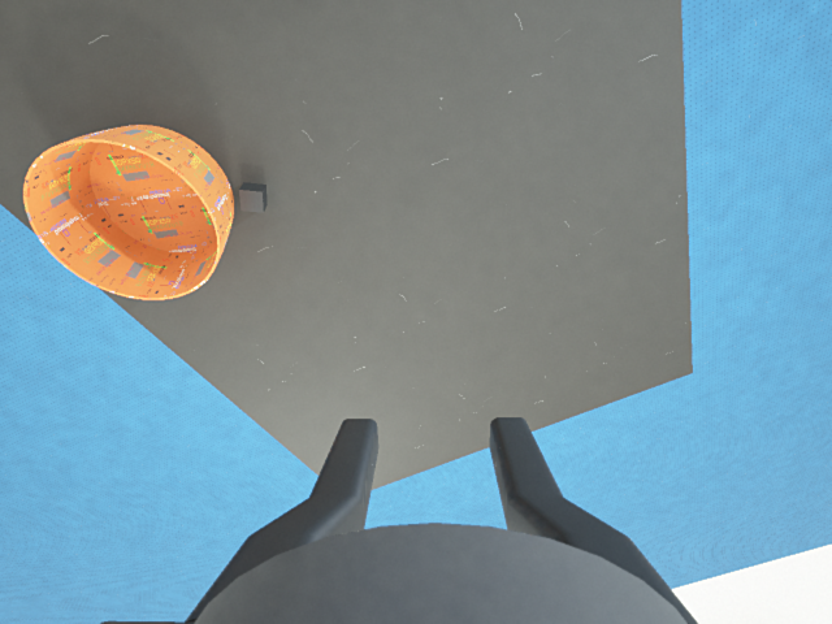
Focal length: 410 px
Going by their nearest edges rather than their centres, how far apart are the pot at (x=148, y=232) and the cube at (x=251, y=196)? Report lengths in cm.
1
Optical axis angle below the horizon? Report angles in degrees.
53
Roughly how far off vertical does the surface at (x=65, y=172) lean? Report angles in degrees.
5
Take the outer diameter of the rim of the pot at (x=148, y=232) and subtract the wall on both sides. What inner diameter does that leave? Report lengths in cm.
14
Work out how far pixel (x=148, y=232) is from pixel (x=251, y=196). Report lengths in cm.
13
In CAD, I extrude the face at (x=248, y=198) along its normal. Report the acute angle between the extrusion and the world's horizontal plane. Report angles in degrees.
89
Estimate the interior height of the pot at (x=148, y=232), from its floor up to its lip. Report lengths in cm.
8
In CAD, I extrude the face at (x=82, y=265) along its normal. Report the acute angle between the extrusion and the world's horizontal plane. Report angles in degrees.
2
